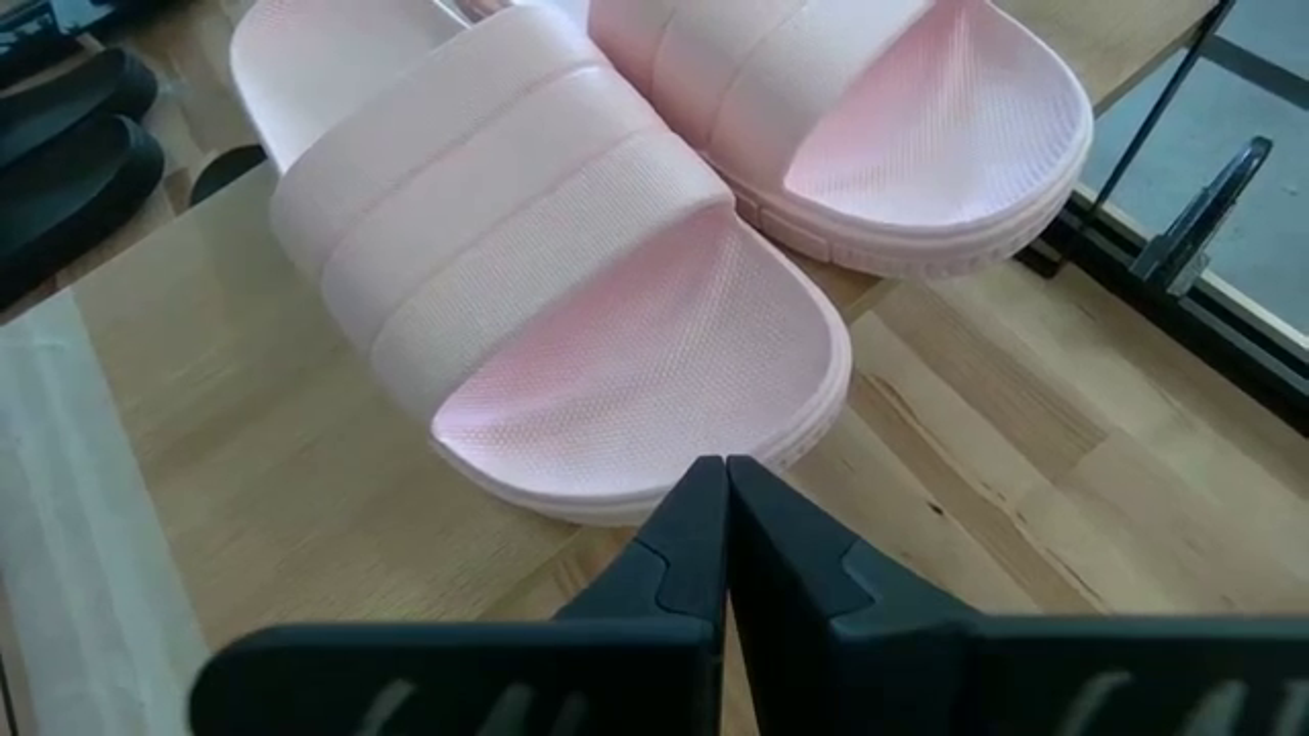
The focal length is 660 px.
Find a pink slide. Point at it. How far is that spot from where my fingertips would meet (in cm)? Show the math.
Where the fingertips would meet: at (731, 480), depth ≈ 10.9 cm
Pink slide: at (569, 309), depth ≈ 15.6 cm
Forward = object depth - fingertip depth = 15.6 - 10.9 = 4.7 cm
Right of the fingertips ≈ -3.3 cm
Down from the fingertips ≈ -3.2 cm
Total distance = √(forward² + right² + down²) = √(4.7² + (-3.3)² + (-3.2)²) = 6.6 cm
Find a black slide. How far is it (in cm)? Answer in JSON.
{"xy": [74, 191], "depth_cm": 45.0}
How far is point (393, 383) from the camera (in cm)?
15.3
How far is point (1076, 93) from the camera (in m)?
0.170
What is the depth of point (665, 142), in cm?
15.9
